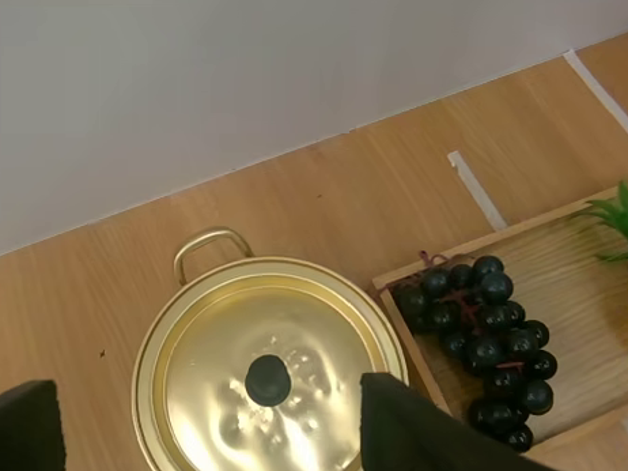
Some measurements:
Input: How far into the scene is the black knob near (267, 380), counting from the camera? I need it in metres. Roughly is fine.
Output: 0.31 metres
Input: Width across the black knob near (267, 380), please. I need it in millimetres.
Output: 27 millimetres
